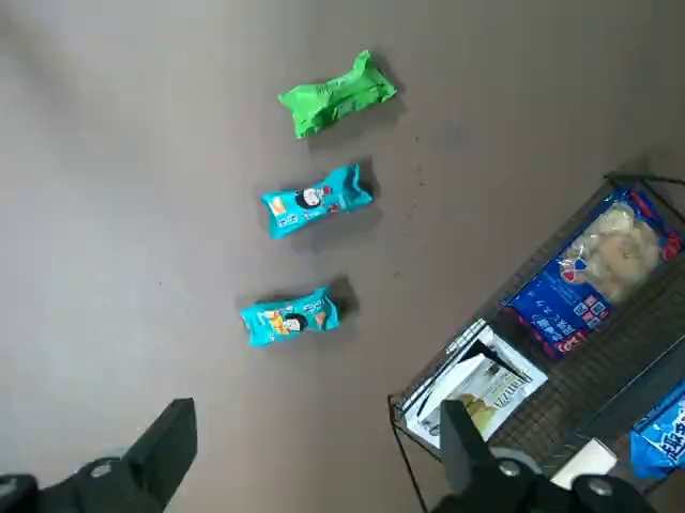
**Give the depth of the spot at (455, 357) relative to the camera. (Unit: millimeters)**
499 mm.

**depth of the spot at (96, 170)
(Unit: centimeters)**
53 cm.

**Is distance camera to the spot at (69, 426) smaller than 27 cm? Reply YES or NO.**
NO.

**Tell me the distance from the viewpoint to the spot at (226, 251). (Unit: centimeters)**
54 cm.

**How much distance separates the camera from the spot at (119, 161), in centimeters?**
53 cm.

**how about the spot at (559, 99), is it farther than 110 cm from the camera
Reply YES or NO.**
NO.

